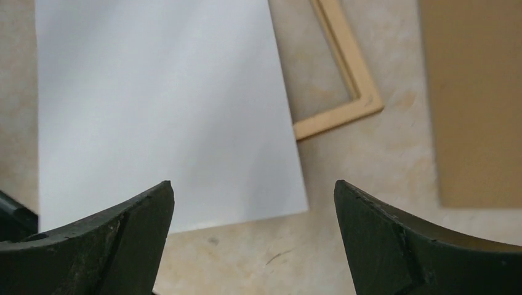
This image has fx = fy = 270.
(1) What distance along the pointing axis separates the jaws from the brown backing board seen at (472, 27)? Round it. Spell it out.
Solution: six inches
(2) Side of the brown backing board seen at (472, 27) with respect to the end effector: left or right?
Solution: right
